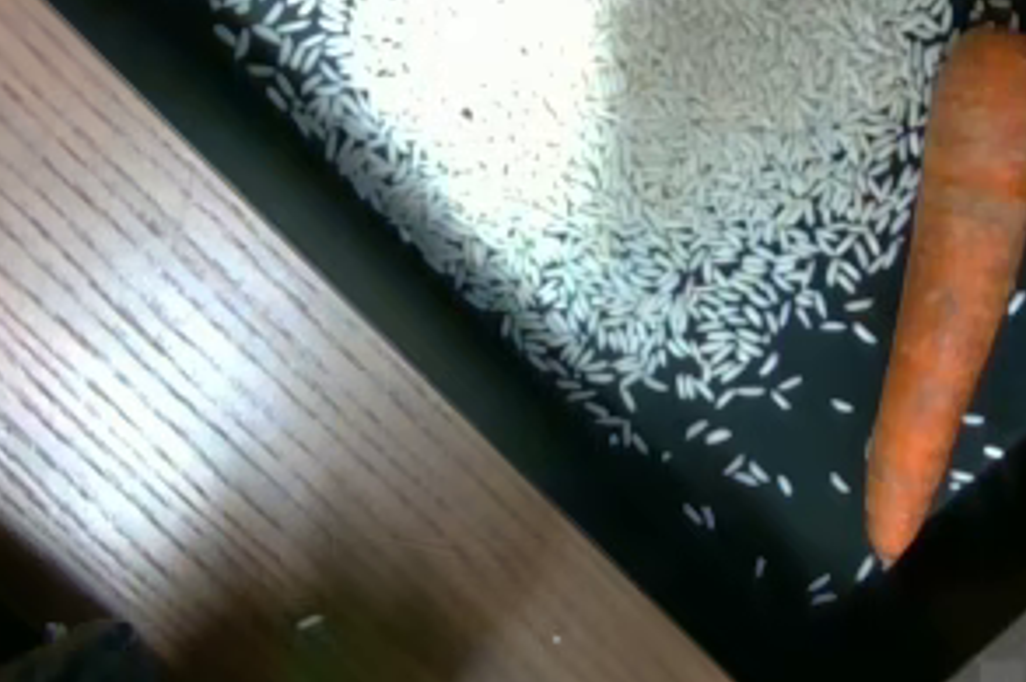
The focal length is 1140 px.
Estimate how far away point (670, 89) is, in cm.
26.4
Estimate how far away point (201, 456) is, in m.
0.270
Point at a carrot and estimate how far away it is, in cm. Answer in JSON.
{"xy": [996, 110], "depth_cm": 24.9}
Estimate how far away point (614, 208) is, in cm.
26.8
